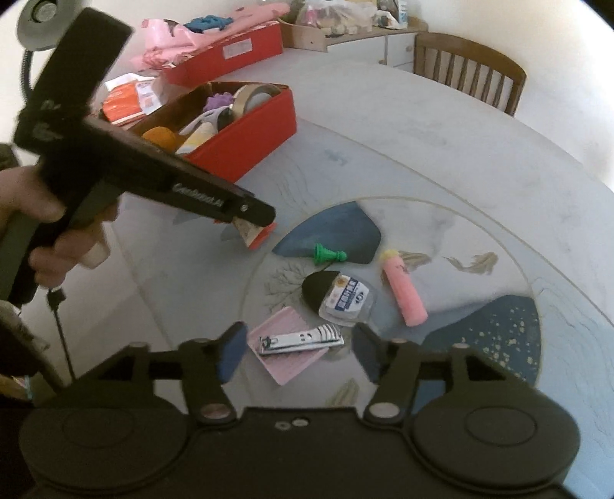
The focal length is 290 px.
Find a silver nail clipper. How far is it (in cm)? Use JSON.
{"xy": [301, 340], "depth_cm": 19.3}
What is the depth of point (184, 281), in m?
0.238
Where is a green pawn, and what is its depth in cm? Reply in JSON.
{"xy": [328, 254], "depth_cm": 22.8}
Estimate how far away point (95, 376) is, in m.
0.061
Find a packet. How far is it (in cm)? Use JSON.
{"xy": [255, 232], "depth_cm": 22.7}
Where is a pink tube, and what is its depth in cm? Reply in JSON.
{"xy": [405, 294], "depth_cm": 19.5}
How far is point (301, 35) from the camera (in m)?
0.606
